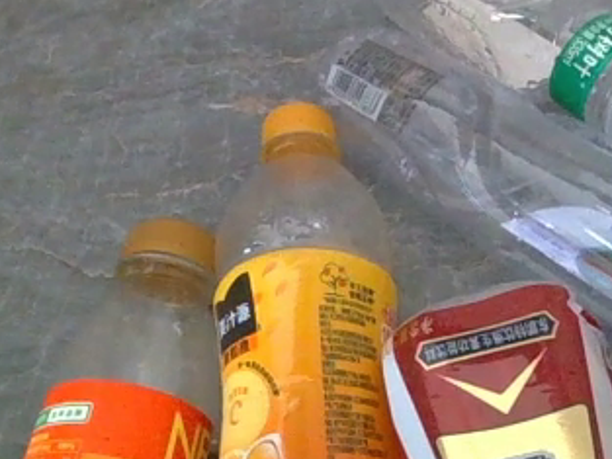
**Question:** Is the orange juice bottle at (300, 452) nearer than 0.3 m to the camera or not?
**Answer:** yes

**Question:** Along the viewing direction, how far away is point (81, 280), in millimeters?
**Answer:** 351 mm

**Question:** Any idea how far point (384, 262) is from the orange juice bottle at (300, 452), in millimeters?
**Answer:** 74 mm

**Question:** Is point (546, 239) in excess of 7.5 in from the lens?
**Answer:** yes

